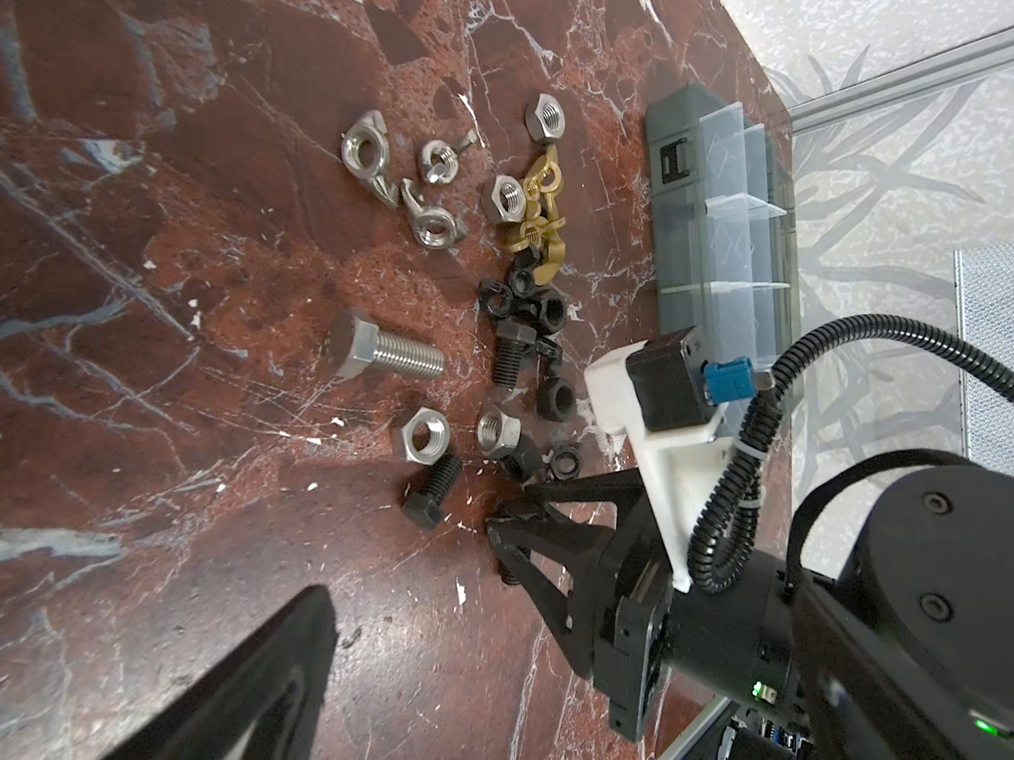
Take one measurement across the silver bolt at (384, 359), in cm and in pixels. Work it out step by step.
Real size ≈ 4.5 cm
Endpoints: (329, 334), (423, 378)
Size in the image = sqrt((423 - 329)^2 + (378 - 334)^2) = 104 px
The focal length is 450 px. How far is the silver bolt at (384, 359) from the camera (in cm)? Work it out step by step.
Depth = focal length * real size / size in the image = 450 * 4.5 / 104 = 19.5 cm
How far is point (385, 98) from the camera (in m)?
0.21
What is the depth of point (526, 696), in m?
0.27
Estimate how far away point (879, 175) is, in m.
0.68
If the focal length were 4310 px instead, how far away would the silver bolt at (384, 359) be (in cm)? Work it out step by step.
Depth = focal length * real size / size in the image = 4310 * 4.5 / 104 = 186.5 cm
